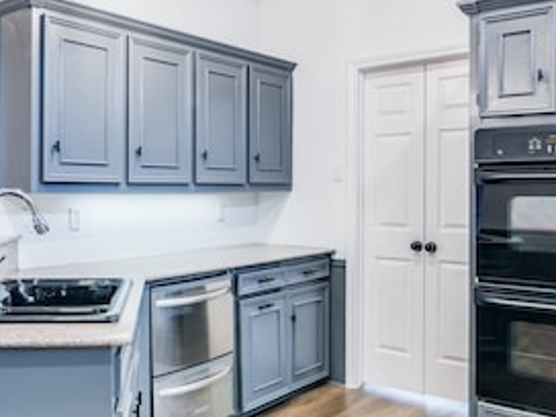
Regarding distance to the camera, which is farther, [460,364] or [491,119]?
[460,364]

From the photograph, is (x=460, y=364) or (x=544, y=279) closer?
(x=544, y=279)

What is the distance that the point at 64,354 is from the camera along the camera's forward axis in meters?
1.66

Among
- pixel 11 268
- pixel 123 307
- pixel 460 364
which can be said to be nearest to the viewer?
pixel 123 307

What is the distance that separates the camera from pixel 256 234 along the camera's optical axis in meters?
4.77

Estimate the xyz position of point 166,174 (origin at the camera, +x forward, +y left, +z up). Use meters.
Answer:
(3.52, 0.64, 0.19)

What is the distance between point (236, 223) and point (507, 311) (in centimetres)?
205

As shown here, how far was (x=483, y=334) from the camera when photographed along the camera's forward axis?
3.23m

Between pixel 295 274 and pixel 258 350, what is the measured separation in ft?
1.84

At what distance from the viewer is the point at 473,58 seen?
3230mm

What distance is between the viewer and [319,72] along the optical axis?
4488 millimetres

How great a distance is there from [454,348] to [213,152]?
6.25 ft

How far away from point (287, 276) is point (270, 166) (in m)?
0.85

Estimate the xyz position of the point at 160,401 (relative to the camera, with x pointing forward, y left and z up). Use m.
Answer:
(3.05, 0.58, -0.94)

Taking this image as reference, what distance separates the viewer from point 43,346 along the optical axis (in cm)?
163

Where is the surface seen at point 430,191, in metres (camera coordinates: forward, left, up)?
(4.12, -0.93, 0.11)

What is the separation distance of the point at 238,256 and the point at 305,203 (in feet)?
3.03

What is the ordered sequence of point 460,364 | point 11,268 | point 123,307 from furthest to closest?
point 460,364 > point 11,268 > point 123,307

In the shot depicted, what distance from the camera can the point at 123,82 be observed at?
128 inches

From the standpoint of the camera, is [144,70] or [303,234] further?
[303,234]

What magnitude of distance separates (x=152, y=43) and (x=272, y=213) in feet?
5.71

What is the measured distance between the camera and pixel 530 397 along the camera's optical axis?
313cm

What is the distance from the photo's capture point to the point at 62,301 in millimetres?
2432
